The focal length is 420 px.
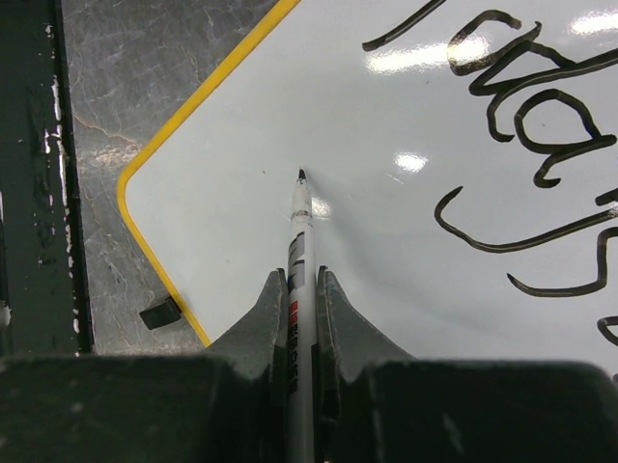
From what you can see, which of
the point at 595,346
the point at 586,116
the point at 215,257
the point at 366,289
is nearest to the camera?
the point at 586,116

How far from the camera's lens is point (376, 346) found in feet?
0.264

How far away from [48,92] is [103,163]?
58mm

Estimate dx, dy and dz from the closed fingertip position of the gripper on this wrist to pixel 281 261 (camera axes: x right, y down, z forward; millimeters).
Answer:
(-13, -2, 57)

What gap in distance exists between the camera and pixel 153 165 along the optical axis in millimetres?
222

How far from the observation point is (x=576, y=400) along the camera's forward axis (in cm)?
3.2

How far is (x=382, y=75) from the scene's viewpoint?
0.517 ft

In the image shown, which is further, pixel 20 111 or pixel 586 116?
pixel 20 111

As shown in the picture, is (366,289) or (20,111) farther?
(20,111)

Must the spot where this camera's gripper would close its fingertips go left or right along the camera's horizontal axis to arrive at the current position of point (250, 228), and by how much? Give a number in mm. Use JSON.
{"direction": "left", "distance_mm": 28}

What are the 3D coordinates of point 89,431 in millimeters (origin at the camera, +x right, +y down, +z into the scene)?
(-16, 15, 31)

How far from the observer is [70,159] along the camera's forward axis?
0.278m

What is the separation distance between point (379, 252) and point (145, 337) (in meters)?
0.176

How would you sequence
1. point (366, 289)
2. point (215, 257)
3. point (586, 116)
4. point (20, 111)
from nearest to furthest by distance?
point (586, 116)
point (366, 289)
point (215, 257)
point (20, 111)

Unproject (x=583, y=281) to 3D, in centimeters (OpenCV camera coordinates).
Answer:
(10.0, 1.8, 15.0)

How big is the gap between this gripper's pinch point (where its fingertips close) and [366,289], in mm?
50

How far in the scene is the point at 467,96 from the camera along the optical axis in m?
0.147

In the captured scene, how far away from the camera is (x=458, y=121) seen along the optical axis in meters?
0.151

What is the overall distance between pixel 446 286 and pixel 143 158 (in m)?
0.167

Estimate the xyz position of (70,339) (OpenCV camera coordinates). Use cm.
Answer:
(-15.3, 6.9, 26.7)

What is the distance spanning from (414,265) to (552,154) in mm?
66

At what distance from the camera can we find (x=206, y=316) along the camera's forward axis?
0.243 metres

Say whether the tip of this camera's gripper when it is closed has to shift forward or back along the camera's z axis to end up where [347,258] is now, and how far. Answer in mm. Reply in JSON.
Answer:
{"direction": "forward", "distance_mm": 40}

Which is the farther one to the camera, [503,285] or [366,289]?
[366,289]

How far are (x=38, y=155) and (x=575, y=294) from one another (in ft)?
1.008

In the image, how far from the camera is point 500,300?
6.51 inches

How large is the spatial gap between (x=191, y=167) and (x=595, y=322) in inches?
7.39
